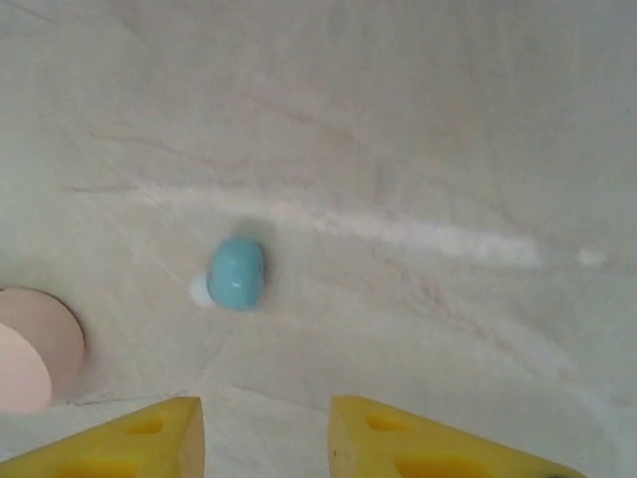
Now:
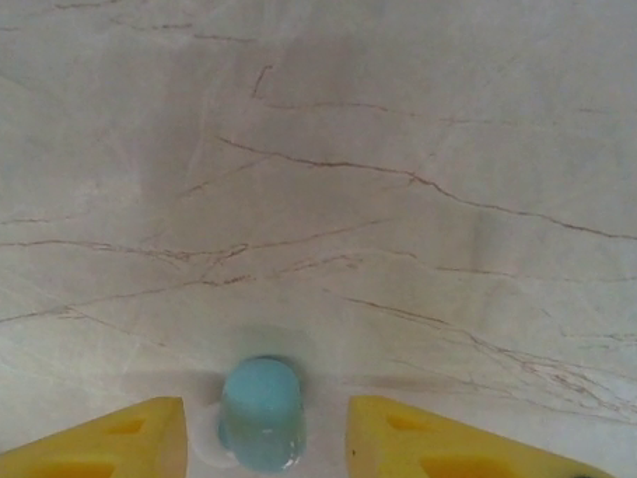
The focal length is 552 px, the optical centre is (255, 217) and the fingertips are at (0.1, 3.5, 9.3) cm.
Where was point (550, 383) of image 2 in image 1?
[418, 292]
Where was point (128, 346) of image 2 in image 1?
[165, 221]
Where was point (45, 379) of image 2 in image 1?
[108, 236]
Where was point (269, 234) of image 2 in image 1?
[263, 155]
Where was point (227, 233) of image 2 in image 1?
[239, 151]
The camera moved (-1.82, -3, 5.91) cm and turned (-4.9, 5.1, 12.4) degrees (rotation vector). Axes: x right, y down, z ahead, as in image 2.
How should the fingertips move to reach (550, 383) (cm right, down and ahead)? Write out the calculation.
In image 1: (418, 292)
Lens distortion: small
Without the rotation = (418, 292) rotated by (4.9, -5.1, -12.4) degrees = (372, 213)
Parallax in x = 372 − 550 = -178 px
Pixels from centre = 372 − 255 = 117 px
Depth = (focal length × move right − pixels from centre × move ahead) / parallax = (552 × (-1.82) − 117 × 5.91) / (-178) = (-1004.64 − 691.47) / (-178) = -1696.11 / (-178) = 9.5 cm
Right of the camera = (x − centre x) × depth / focal length = (550 − 255) × 9.5 / 552 = 5.1 cm
Down from the camera = (y − centre y) × depth / focal length = (383 − 217) × 9.5 / 552 = 2.9 cm
From the fingertips = (right, down, depth) − fingertips = (5.1, 2.9, 9.5) − (0.1, 3.5, 9.3) = (5.0, -0.6, 0.2) cm
Between the fingers? maybe
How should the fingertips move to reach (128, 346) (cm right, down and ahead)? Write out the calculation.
In image 1: (165, 221)
Lens distortion: small
Without the rotation = (165, 221) rotated by (4.9, -5.1, -12.4) degrees = (112, 199)
Parallax in y = 199 − 346 = -147 px
Pixels from centre = 199 − 217 = -18 px
Depth = (focal length × move down − pixels from centre × move ahead) / parallax = (552 × (-3) − (-18) × 5.91) / (-147) = (-1656 − (-106.38)) / (-147) = -1549.62 / (-147) = 10.5 cm
Right of the camera = (x − centre x) × depth / focal length = (128 − 255) × 10.5 / 552 = -2.4 cm
Down from the camera = (y − centre y) × depth / focal length = (346 − 217) × 10.5 / 552 = 2.5 cm
From the fingertips = (right, down, depth) − fingertips = (-2.4, 2.5, 10.5) − (0.1, 3.5, 9.3) = (-2.5, -1.0, 1.2) cm
Between the fingers? no
